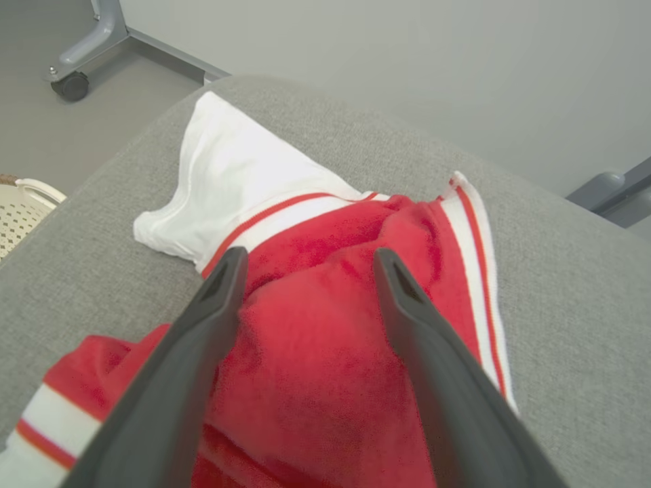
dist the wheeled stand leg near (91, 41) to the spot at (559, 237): 40.5 in
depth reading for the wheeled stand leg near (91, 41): 30.0 in
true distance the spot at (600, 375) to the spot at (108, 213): 12.2 in
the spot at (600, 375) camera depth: 7.5 in
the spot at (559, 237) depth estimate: 9.8 in
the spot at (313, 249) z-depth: 5.3 in
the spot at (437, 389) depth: 2.5 in
